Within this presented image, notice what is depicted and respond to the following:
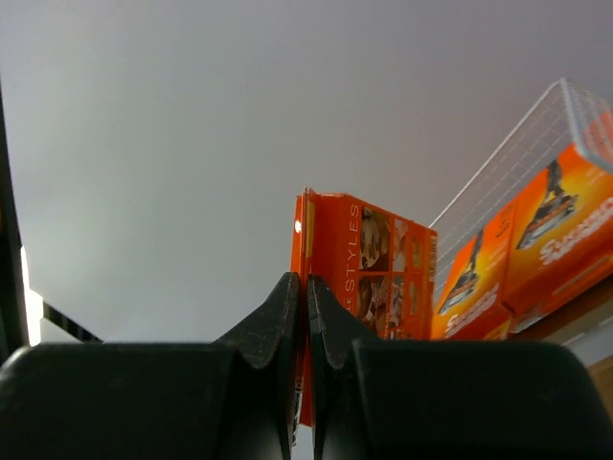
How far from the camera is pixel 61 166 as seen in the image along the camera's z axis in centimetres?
72.5

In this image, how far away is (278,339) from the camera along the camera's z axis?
0.08m

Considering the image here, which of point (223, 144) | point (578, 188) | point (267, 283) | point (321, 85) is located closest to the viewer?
point (578, 188)

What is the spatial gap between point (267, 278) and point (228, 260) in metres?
0.08

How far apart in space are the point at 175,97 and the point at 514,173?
0.44 metres

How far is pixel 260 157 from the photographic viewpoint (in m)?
0.52

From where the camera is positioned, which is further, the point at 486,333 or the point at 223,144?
the point at 223,144

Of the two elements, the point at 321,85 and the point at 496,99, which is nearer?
the point at 496,99

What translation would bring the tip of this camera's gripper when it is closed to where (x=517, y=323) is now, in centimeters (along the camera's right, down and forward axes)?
(12.9, 3.7, 7.2)

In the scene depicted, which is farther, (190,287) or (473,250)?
(190,287)

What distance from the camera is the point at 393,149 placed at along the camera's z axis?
43.1 centimetres

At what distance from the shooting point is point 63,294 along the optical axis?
1003mm

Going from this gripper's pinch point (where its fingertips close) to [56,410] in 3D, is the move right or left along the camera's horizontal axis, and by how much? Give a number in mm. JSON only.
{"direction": "left", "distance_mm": 17}

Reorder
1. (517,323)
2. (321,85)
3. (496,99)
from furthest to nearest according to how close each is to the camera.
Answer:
(321,85) > (496,99) > (517,323)

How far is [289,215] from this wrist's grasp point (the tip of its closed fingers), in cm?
39.6

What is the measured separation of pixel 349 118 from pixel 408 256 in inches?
10.78

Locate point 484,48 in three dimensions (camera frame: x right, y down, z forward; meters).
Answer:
(0.167, -0.168, 0.347)

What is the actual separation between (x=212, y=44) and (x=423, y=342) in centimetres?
50.7

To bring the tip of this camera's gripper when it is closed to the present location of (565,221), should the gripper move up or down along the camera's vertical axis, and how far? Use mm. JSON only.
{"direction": "up", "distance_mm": 23}

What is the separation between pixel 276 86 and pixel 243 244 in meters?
0.26

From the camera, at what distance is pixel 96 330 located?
3.327 ft

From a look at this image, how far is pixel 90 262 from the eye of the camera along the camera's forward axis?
2.804ft

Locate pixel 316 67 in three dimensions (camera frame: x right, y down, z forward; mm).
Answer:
(14, -182, 425)

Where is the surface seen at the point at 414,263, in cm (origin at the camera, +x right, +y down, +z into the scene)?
(6.1, 1.9, 20.8)

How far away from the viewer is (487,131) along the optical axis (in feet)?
1.24

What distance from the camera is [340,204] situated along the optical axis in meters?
0.15

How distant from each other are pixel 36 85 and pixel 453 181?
0.69m
